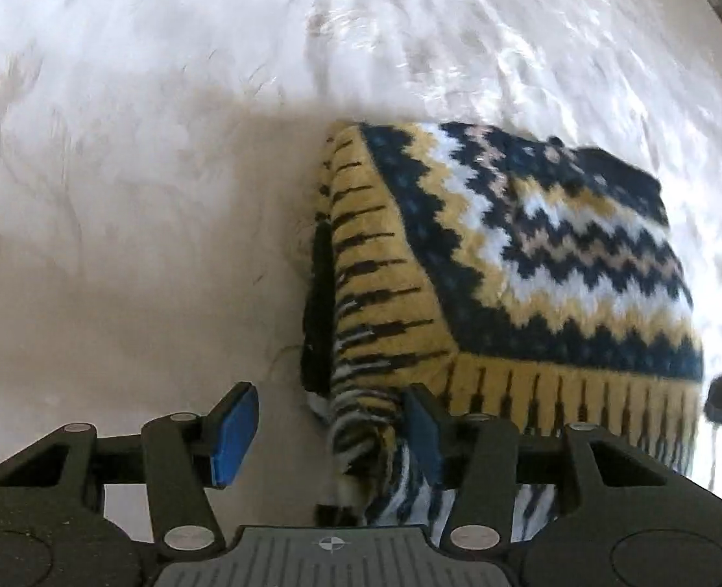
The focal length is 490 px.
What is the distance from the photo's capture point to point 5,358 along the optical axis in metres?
0.134

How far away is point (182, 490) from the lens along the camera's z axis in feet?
0.235

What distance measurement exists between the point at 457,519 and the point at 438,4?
0.347 m

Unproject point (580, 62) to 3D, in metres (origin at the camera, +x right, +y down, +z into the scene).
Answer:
(0.199, -0.203, 0.361)

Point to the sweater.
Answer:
[518,254]

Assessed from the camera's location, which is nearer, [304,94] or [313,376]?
[313,376]

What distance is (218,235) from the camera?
0.600ft

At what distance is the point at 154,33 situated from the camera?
0.199 metres

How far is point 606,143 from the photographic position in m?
0.325

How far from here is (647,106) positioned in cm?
39.9

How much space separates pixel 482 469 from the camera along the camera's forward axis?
0.080 m

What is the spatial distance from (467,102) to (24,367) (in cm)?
26.5

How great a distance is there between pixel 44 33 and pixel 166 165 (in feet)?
0.357

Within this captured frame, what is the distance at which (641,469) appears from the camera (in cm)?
7.6

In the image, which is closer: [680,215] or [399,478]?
[399,478]

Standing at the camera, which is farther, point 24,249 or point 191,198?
point 191,198

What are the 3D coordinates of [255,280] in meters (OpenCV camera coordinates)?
(-0.040, -0.005, 0.182)

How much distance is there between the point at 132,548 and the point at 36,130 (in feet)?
0.610
